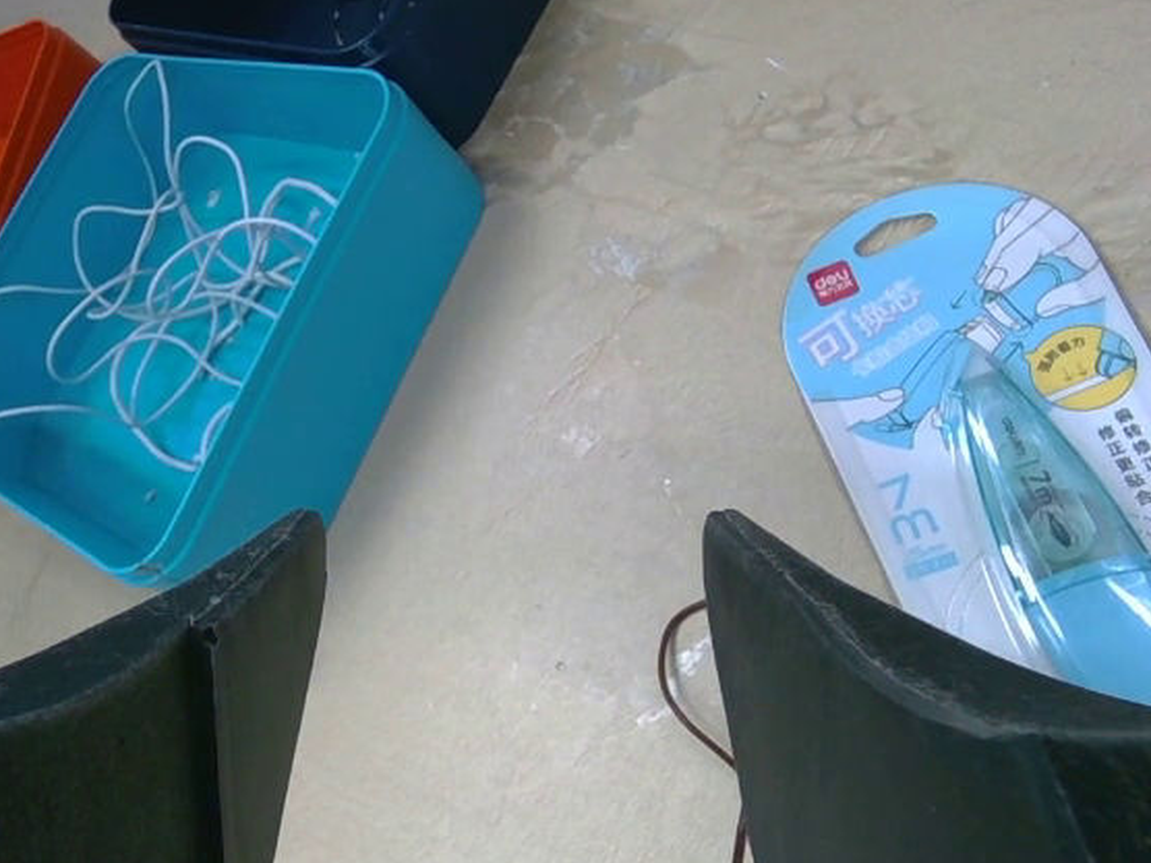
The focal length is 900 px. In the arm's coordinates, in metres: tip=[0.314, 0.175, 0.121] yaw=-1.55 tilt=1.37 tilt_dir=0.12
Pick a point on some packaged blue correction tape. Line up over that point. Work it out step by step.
Packaged blue correction tape: at (1019, 443)
Where the gripper would land: (711, 656)
Gap right in the image ~ 0.082 m
Gap up in the image ~ 0.035 m
Image right, in the arm's axes = (cos(yaw), sin(yaw)) = (cos(-1.55), sin(-1.55)) = (0.021, -1.000)
Image up, in the arm's axes = (-sin(yaw), cos(yaw)) = (1.000, 0.021)
Move = gap right * image right + gap up * image up = 0.082 * (0.021, -1.000) + 0.035 * (1.000, 0.021) = (0.037, -0.081) m
New position = tip + move = (0.314, 0.175) + (0.037, -0.081) = (0.351, 0.094) m
Distance to move = sqrt(0.037**2 + (-0.081)**2) = 0.089 m
Lined up to begin with (within 0.02 m)? 0.089 >= 0.02, so no
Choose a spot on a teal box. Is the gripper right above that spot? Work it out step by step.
Teal box: at (398, 216)
Where the gripper would land: (711, 656)
Gap right in the image ~ -0.078 m
Gap up in the image ~ 0.144 m
Image right, in the arm's axes = (cos(yaw), sin(yaw)) = (cos(-1.55), sin(-1.55)) = (0.021, -1.000)
Image up, in the arm's axes = (-sin(yaw), cos(yaw)) = (1.000, 0.021)
Move = gap right * image right + gap up * image up = -0.078 * (0.021, -1.000) + 0.144 * (1.000, 0.021) = (0.142, 0.081) m
New position = tip + move = (0.314, 0.175) + (0.142, 0.081) = (0.456, 0.256) m
Distance to move = sqrt(0.142**2 + 0.081**2) = 0.163 m
Lined up (within 0.02 m)? 0.163 >= 0.02, so no
